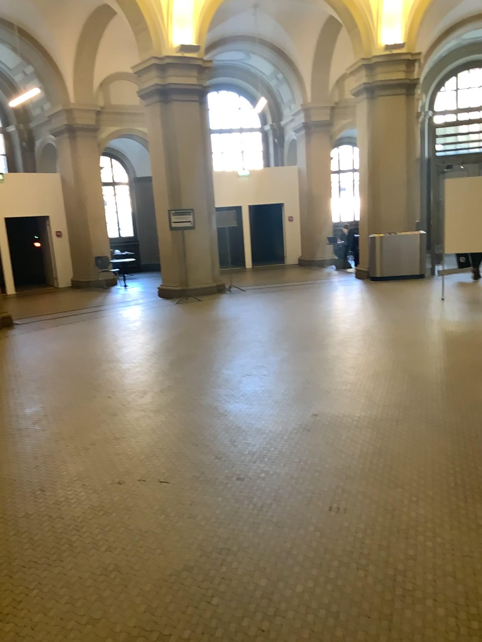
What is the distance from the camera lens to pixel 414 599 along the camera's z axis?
2.11 meters

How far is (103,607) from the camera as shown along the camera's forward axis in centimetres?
217

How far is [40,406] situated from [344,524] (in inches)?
118

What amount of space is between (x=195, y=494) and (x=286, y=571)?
2.73 feet

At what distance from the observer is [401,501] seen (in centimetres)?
282

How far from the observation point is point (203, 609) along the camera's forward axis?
7.01 feet

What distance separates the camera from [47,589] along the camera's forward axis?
90.5 inches

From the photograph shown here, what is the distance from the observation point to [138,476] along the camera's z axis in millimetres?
3260

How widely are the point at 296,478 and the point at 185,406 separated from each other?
1.57m

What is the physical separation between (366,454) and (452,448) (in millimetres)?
536

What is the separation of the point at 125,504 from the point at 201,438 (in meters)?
0.93

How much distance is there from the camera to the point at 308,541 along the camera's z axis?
2.52m

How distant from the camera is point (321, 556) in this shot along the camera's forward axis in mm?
2406

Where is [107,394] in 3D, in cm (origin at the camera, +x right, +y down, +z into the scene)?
(-121, 73, 488)

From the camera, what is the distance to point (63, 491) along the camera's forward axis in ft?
10.3

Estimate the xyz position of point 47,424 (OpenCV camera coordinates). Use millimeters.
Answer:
(-1523, 872, 4223)

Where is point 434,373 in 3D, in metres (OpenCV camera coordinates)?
(1.75, 0.54, 4.81)
